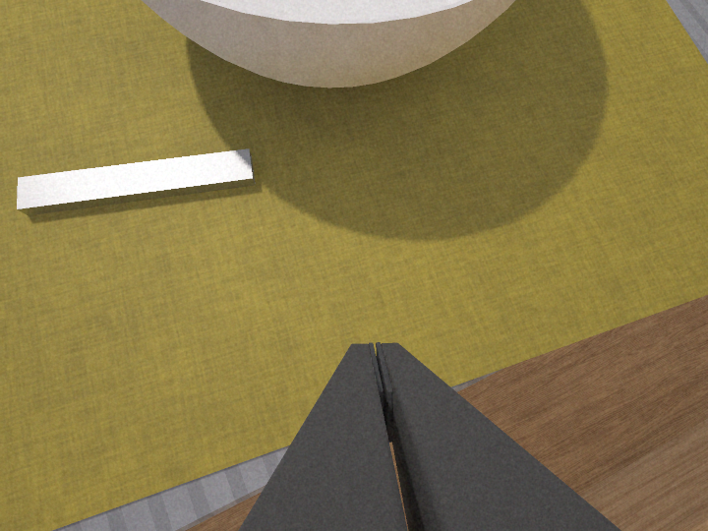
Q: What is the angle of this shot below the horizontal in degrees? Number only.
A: 74
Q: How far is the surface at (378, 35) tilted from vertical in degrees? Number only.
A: 6
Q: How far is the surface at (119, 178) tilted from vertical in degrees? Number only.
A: 90
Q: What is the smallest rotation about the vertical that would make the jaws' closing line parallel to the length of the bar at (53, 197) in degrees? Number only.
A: 9
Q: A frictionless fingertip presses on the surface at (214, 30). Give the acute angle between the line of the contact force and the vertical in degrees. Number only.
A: 76
